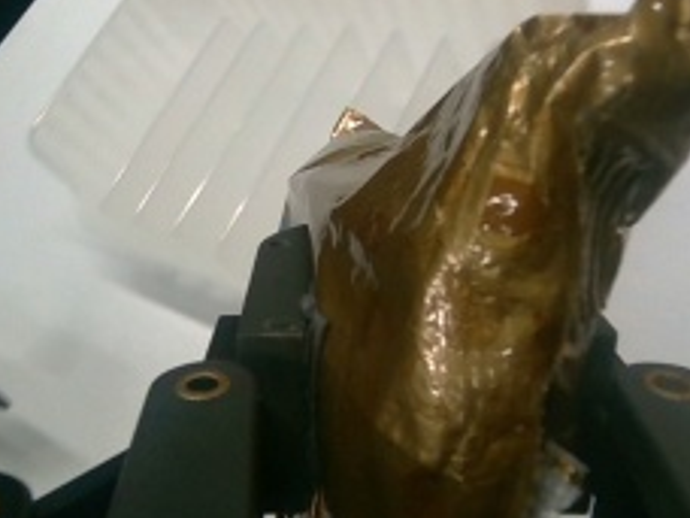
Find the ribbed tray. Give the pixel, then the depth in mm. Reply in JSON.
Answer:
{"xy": [273, 92], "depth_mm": 314}

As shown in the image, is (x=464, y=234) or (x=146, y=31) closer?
(x=464, y=234)

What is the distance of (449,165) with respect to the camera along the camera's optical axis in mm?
68

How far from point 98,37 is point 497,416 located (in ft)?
1.075

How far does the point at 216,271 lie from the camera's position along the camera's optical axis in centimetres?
27.7

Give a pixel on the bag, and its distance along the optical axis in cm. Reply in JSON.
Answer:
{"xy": [485, 334], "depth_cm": 6.5}

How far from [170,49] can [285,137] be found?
0.115 meters

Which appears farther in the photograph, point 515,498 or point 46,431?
point 46,431

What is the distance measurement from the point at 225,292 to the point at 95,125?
10.9 centimetres

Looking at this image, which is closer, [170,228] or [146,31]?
[170,228]

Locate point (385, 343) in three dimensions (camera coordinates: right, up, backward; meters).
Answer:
(0.004, -0.009, -0.068)

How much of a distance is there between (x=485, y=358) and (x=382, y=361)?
10 millimetres

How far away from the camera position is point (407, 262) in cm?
6.7

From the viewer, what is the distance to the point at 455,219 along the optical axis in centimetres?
6.5

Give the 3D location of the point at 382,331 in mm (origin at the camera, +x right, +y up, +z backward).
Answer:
(4, -7, -68)

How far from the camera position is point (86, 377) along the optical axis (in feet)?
1.147

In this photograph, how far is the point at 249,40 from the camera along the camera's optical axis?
13.14 inches

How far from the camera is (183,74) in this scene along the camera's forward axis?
364 millimetres

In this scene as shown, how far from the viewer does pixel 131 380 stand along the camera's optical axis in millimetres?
337
